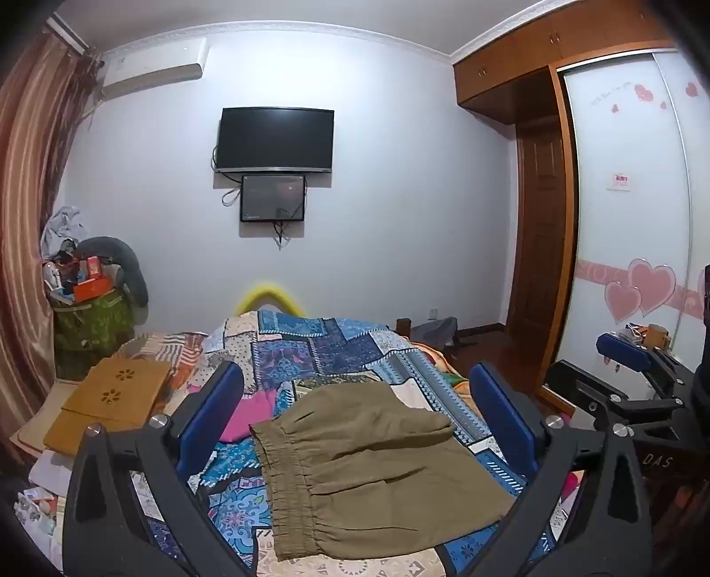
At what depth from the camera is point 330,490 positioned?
292mm

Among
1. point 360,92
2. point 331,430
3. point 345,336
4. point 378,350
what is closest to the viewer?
point 331,430

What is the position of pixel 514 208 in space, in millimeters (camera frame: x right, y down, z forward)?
(1480, -733, 2186)

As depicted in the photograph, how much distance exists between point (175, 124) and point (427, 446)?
6.752ft

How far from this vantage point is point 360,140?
1.67 m

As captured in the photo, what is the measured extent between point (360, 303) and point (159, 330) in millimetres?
1450

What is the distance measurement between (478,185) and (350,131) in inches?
46.17

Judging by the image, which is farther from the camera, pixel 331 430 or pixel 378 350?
pixel 378 350

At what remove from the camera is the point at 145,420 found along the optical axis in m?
0.48

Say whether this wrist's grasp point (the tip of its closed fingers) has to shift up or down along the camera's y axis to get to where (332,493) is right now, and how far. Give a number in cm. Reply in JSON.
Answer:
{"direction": "down", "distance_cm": 24.5}

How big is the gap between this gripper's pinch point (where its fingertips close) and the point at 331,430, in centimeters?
38.4

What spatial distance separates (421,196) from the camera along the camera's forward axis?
6.225ft

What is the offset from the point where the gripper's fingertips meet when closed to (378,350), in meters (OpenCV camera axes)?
(0.069, 0.171, 0.725)

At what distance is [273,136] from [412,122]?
1.03 meters

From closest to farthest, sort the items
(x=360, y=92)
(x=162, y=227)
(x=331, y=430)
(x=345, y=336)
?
(x=331, y=430)
(x=345, y=336)
(x=162, y=227)
(x=360, y=92)

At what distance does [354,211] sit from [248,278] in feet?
2.69

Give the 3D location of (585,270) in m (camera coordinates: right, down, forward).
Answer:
(1.197, -0.083, 1.056)

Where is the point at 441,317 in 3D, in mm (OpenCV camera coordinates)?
(703, 256, 2186)

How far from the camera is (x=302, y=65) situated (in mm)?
1404

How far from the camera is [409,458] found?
1.322 feet

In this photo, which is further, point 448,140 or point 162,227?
point 448,140

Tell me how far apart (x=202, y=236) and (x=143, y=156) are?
2.430ft

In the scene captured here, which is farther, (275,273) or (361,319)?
(361,319)

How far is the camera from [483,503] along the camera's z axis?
28.9 centimetres

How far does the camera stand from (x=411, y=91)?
1683 mm

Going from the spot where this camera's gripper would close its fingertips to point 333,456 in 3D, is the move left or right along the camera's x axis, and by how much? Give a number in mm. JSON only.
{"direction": "left", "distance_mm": 38}

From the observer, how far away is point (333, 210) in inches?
67.56
